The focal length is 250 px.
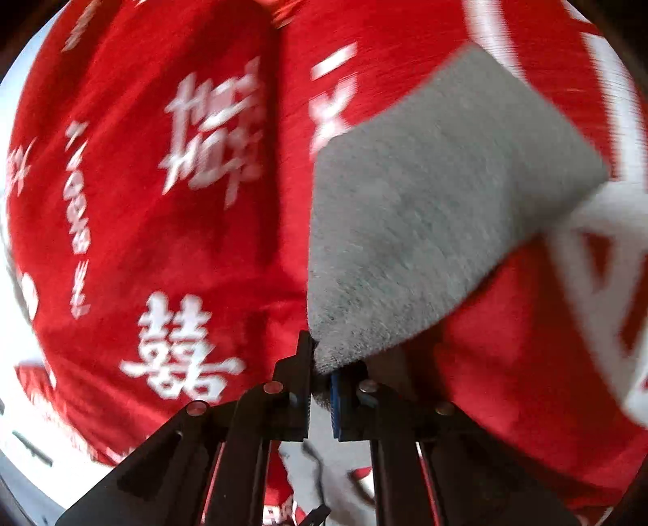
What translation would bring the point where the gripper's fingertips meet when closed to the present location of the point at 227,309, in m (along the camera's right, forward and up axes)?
(-0.131, 0.198, -0.014)

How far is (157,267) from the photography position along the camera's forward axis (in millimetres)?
286

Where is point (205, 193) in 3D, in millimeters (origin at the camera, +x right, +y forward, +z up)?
(-141, 270, 98)

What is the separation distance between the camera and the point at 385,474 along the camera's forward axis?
4.4 cm

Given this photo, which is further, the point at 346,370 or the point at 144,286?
the point at 144,286

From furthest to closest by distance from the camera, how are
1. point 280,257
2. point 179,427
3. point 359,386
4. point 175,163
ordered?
point 280,257 > point 175,163 > point 359,386 > point 179,427

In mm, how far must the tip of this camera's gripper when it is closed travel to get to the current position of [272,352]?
266

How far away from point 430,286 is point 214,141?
10.94 inches

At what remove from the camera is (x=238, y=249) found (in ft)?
1.04

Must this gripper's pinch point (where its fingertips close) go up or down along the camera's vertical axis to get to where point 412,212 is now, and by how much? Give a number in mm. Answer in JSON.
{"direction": "up", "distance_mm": 63}

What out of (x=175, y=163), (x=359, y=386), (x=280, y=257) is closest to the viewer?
(x=359, y=386)

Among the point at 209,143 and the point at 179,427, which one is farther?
the point at 209,143

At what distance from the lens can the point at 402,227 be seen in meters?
0.10

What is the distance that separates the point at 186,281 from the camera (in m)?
0.31

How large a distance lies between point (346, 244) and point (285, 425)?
3.16 inches

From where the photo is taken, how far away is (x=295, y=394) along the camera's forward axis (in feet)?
0.25

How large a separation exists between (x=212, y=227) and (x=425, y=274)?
274 mm

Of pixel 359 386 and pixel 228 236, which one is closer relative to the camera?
pixel 359 386

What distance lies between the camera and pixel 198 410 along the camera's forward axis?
6.4 cm

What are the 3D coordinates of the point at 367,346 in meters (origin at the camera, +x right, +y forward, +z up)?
(0.019, 0.096, -0.029)

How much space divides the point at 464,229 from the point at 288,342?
0.951ft

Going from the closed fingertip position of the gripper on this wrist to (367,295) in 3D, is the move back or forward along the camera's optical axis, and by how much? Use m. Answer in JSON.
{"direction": "back", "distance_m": 0.025}

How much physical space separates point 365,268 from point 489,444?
84mm

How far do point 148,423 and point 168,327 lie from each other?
0.692 ft

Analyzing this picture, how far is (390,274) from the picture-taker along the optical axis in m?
0.10

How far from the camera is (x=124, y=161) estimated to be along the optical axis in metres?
0.22

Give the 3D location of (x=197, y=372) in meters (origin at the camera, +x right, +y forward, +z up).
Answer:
(-0.186, 0.320, -0.149)
